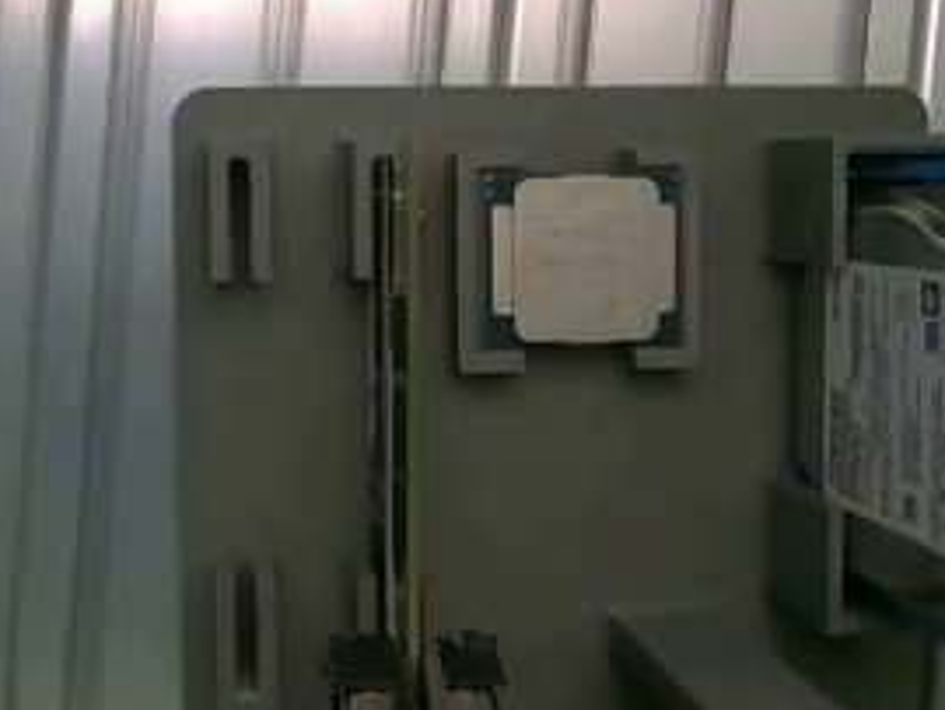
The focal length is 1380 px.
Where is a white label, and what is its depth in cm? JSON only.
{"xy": [908, 334], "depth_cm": 31.2}
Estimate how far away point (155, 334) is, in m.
0.369
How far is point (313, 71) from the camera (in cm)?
37.1
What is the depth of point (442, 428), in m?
0.369
